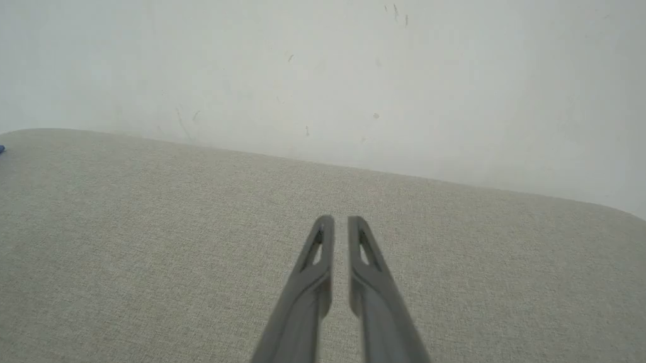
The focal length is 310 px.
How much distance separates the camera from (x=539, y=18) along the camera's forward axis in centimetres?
40.9

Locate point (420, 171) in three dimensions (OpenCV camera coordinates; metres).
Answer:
(0.181, -0.020, 0.567)

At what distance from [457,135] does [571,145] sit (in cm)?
18.0

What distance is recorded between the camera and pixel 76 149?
481 millimetres

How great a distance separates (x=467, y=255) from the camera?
0.29m

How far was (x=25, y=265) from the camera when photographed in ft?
0.90

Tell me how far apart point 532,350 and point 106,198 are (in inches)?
17.50

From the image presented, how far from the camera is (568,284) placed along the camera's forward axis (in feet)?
0.88

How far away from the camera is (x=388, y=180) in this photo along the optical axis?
42.6 cm

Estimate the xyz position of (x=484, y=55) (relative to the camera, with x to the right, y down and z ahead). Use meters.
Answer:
(0.237, -0.185, 0.450)

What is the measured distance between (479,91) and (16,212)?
611 mm

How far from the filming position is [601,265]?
0.954ft

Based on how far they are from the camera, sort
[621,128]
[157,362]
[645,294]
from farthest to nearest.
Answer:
[621,128] → [645,294] → [157,362]

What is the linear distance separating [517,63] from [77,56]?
0.78m

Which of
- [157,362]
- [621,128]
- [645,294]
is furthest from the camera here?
[621,128]

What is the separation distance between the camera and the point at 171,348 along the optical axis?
0.21 metres

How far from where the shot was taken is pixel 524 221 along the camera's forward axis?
13.87 inches

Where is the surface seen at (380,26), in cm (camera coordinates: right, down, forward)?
(8.6, -22.8, 47.0)

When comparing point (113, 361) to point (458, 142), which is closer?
point (113, 361)

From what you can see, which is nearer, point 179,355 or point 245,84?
point 179,355

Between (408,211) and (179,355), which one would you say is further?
(408,211)

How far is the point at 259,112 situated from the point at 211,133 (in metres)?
0.12

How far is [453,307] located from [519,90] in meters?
0.38
